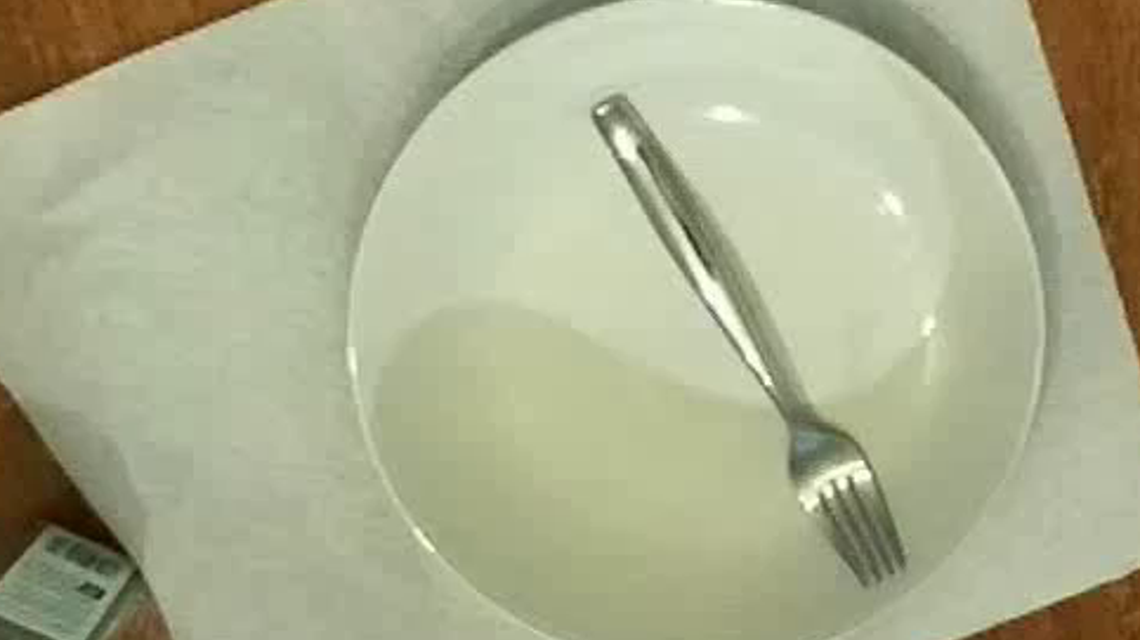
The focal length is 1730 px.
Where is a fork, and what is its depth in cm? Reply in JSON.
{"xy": [721, 275], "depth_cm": 55.6}
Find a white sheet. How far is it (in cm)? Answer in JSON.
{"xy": [185, 348], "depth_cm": 55.0}
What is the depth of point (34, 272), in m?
0.54
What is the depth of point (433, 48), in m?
0.53
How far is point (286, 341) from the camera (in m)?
0.55
